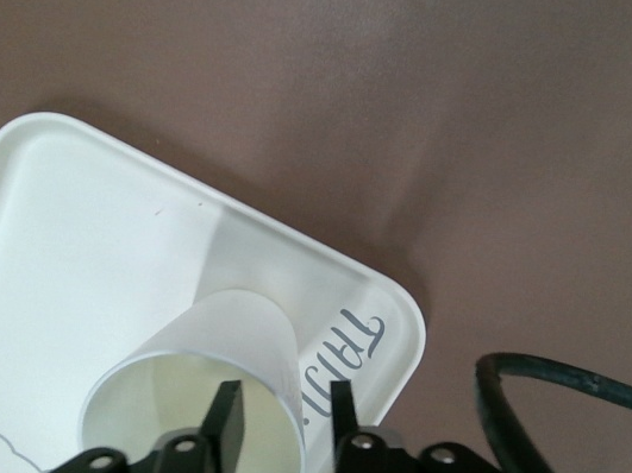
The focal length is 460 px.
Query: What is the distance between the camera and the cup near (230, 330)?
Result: 6.8 in.
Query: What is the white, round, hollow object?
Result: A white cup
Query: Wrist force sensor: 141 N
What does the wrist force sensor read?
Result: 141 N
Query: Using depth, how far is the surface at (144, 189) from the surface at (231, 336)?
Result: 3.6 in.
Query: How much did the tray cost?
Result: I can't tell the tray's price from the photo.
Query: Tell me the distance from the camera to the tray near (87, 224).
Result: 8.7 in.
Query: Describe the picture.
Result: A white cup sits on a white tray with grey lettering on a brown surface, with black gripper fingers at the bottom and a curved black cable at the right.
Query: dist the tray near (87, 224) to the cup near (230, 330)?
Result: 3.9 in.
